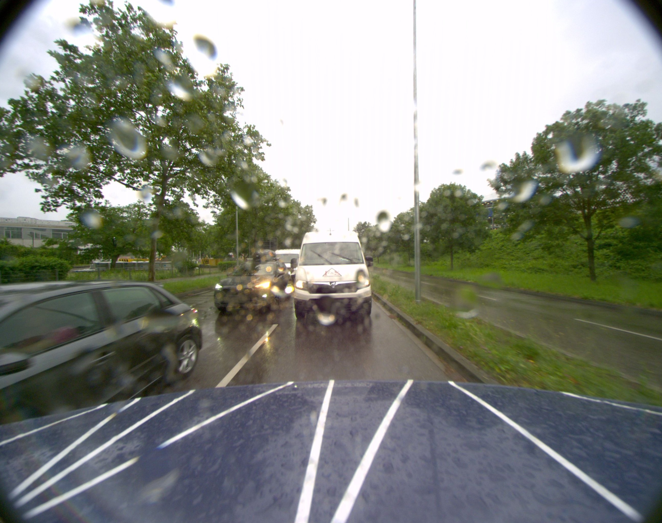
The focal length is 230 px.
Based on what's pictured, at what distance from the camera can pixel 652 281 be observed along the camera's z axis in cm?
1177

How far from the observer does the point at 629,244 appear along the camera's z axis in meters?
10.6

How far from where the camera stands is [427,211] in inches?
1030

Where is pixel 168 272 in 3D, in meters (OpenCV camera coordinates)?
(-20.67, 1.00, 29.41)

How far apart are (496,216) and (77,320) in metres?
18.6

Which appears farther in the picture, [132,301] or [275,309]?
[275,309]

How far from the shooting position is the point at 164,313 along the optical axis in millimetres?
3051

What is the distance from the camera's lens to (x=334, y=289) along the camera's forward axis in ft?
17.7

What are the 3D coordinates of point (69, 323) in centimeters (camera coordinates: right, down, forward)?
(-218, 49, 192)

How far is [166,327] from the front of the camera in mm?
2915

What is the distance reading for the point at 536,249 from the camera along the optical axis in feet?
76.3

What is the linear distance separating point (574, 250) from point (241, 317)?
24439 mm

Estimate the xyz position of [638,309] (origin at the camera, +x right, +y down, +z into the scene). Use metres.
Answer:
(9.98, 1.49, 7.56)

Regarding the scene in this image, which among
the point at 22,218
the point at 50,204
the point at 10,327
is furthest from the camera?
the point at 22,218

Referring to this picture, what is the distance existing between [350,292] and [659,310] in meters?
9.85

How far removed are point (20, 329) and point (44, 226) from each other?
83326 millimetres

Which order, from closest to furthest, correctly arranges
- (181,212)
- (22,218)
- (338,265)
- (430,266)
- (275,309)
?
1. (338,265)
2. (275,309)
3. (181,212)
4. (430,266)
5. (22,218)

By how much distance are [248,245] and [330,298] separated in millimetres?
47288

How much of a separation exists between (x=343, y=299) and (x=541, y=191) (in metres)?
13.6

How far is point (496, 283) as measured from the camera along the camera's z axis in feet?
47.5

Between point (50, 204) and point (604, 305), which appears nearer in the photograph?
point (604, 305)

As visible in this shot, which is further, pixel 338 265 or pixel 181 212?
pixel 181 212

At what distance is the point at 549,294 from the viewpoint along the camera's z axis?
1079cm
